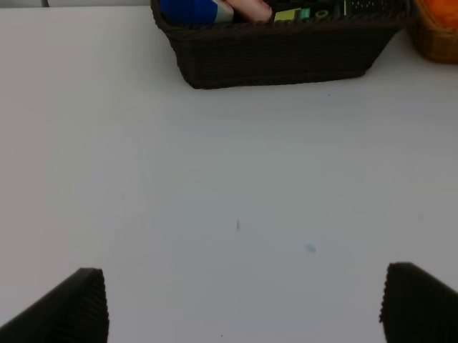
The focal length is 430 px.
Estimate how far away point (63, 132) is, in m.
0.485
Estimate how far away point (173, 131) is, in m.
0.494
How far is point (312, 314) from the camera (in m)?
0.377
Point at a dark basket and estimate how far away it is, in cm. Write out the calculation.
Pixel: (279, 53)
Opposite edges: (170, 44), (386, 44)
Size in pixels = 386 - 170 = 216 px
Actual size: about 24.8 cm
Distance from the camera = focal length * actual size / size in pixels = 430 * 24.8 / 216 = 49.4 cm
